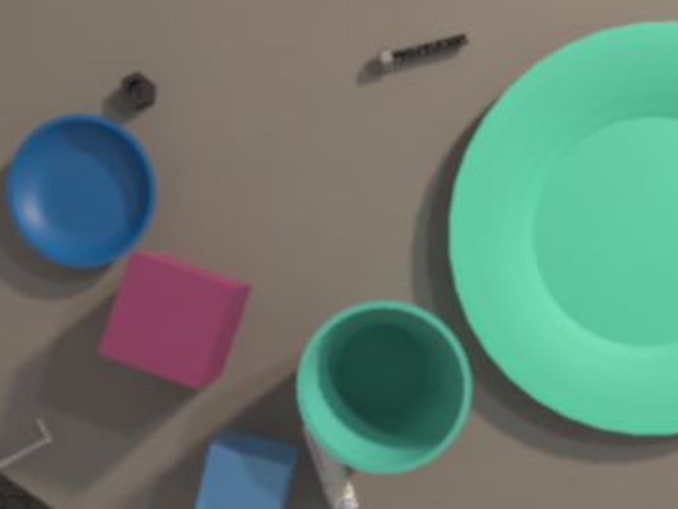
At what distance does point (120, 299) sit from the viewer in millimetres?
365

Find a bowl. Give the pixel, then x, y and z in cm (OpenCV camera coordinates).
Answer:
(80, 190), at (-13.6, -3.3, 41.6)

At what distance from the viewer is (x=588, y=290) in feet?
1.312

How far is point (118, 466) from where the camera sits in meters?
0.415

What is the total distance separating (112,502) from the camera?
0.414m

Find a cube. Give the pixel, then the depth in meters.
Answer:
(245,485), 0.370 meters

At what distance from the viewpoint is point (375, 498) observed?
0.407m

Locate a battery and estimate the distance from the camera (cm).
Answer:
(332,477), 39.4 cm

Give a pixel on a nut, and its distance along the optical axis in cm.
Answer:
(131,84), 41.5 cm

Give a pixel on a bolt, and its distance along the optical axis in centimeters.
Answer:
(419, 50), 40.5 centimeters

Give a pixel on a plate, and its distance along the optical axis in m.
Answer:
(658, 228), 0.399 m

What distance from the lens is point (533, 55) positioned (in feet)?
1.342
